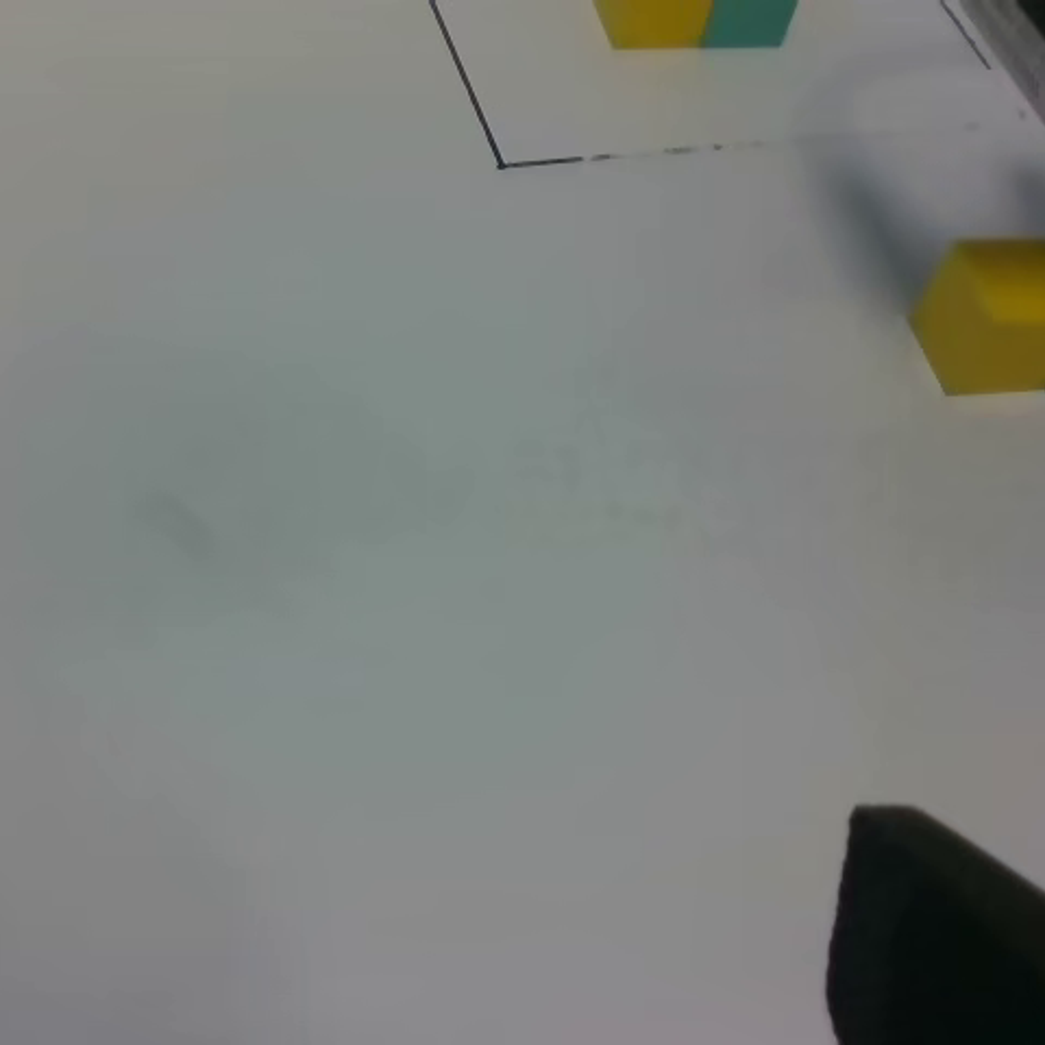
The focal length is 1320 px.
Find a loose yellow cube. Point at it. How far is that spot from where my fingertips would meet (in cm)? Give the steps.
Where the fingertips would meet: pixel (413, 854), depth ≈ 12.4 cm
Loose yellow cube: pixel (993, 316), depth ≈ 43.6 cm
Forward = object depth - fingertip depth = 43.6 - 12.4 = 31.2 cm
Right of the fingertips ≈ 19.8 cm
Down from the fingertips ≈ -10.1 cm
Straight-line distance = √(forward² + right² + down²) = √(31.2² + 19.8² + (-10.1)²) = 38.3 cm
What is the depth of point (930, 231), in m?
0.514
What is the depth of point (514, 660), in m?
0.388
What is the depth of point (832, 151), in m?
0.535
